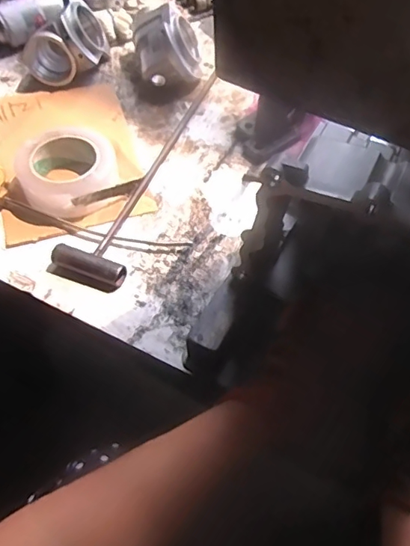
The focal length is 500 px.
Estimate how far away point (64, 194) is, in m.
0.60
